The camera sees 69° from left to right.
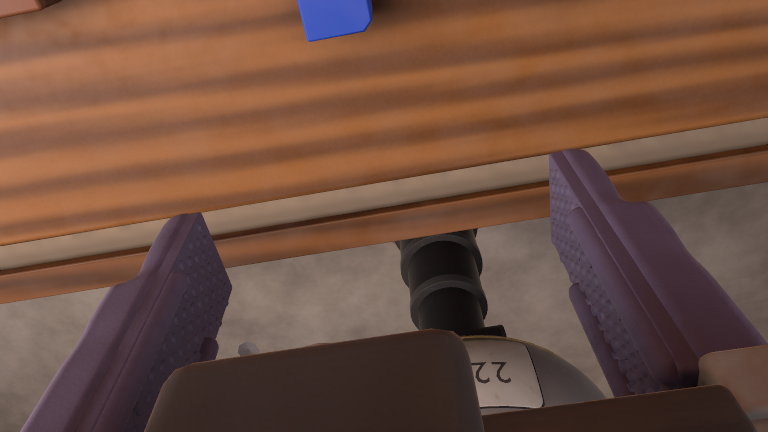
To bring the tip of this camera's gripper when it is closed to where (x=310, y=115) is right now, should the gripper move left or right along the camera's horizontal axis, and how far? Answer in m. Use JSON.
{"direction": "left", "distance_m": 0.064}

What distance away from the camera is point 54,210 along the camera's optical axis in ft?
1.77

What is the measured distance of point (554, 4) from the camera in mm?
447

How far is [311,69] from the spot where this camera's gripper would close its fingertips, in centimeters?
34.3

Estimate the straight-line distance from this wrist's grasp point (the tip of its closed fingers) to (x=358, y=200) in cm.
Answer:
44.1

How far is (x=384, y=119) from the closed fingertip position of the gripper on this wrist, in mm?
350

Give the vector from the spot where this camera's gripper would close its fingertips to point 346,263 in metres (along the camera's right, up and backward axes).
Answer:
(-0.117, -0.148, -1.605)

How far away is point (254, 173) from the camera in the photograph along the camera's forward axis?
1.715ft

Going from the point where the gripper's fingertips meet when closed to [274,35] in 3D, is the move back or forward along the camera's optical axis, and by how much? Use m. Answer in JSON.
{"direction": "forward", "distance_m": 0.298}

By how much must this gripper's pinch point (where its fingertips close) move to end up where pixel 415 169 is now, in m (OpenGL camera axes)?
(0.031, 0.046, -0.365)

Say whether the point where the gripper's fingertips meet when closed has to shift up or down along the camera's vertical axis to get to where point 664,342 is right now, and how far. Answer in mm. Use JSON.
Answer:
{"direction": "down", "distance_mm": 18}

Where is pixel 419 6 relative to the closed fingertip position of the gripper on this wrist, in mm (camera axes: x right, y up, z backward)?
(30, 170, -288)

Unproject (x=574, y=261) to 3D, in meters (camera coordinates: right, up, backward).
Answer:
(0.047, -0.011, -0.138)

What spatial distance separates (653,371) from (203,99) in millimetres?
460

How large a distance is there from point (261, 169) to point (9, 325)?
181.9cm

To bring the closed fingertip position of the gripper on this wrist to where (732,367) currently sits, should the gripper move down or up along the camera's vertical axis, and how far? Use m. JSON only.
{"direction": "down", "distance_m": 0.019}

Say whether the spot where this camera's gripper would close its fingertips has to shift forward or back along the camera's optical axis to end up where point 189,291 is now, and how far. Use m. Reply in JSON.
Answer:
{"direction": "back", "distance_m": 0.020}

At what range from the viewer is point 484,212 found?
534mm

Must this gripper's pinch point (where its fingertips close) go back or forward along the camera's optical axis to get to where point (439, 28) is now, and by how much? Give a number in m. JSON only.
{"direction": "forward", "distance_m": 0.297}

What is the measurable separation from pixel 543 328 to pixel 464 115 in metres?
1.58
